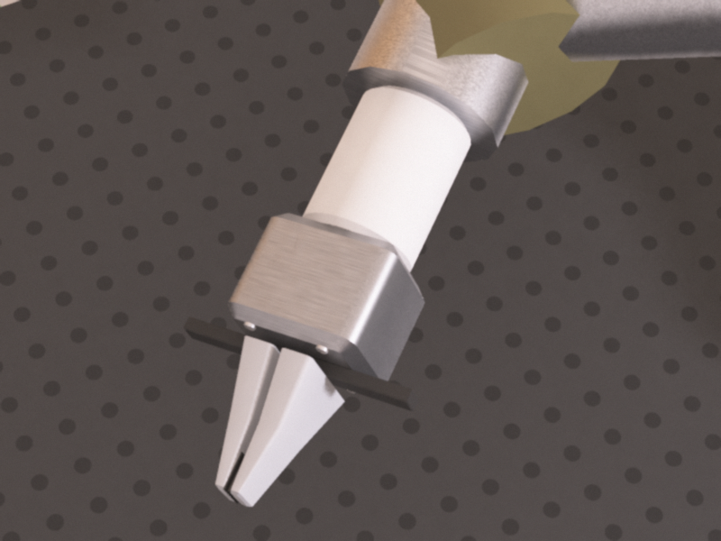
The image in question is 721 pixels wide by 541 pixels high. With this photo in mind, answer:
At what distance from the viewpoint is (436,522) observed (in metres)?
0.923

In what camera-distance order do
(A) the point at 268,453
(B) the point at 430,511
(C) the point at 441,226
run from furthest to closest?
(C) the point at 441,226 > (B) the point at 430,511 > (A) the point at 268,453

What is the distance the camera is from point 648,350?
96.5cm

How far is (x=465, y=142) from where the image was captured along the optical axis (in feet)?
2.752

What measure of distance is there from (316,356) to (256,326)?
0.089ft

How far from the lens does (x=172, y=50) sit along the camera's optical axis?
1.038 metres

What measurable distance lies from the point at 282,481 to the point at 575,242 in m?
0.192

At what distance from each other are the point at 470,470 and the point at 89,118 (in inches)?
10.57

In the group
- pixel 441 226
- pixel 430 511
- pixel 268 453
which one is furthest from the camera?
pixel 441 226

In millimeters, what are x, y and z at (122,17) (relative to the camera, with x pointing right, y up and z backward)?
(-125, 133, -1047)

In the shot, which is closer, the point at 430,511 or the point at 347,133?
the point at 347,133

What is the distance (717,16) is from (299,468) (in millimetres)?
294

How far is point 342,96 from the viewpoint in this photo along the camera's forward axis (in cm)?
102.8

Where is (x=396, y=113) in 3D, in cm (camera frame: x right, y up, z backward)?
(1.5, 6.5, -82.5)

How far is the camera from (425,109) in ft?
2.709

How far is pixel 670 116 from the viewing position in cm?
102.6

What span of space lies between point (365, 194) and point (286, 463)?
0.373ft

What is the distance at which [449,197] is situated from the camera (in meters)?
1.002

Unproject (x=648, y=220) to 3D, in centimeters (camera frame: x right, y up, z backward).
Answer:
(14.4, 2.5, -99.8)

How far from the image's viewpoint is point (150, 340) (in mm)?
963

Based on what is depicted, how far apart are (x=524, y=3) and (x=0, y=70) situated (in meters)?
0.333

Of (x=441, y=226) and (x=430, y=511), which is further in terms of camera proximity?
(x=441, y=226)

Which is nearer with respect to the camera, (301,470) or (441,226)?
(301,470)
